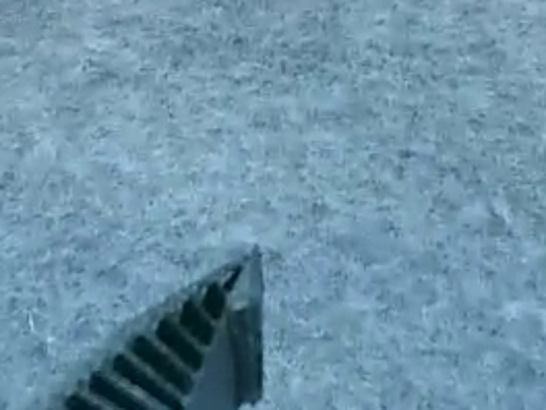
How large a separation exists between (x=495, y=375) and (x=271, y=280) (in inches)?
2.11

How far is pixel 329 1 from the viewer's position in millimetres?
249

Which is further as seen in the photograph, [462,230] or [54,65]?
[54,65]

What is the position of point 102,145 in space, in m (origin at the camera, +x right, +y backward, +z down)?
(-0.043, -0.238, -0.015)

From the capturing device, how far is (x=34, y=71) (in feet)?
0.820

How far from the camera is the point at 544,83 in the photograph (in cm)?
23.2

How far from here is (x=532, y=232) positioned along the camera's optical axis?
0.216 m

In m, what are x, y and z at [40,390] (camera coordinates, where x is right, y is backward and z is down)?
(-0.052, -0.214, 0.041)

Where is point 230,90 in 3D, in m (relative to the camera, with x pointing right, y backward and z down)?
(-0.011, -0.241, -0.030)

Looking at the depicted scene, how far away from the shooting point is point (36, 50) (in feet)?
0.829

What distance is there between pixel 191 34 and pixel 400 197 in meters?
0.073

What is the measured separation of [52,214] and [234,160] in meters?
0.047

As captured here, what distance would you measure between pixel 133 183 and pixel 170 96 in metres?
0.026

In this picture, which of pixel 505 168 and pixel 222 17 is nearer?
pixel 505 168

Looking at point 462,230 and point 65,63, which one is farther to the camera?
point 65,63

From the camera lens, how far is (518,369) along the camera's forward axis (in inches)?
8.02

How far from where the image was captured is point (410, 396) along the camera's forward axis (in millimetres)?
204

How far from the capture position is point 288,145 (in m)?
0.232

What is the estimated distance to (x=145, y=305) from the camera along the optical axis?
0.219 metres

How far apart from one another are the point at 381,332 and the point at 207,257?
0.044m

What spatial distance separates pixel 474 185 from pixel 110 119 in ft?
0.307
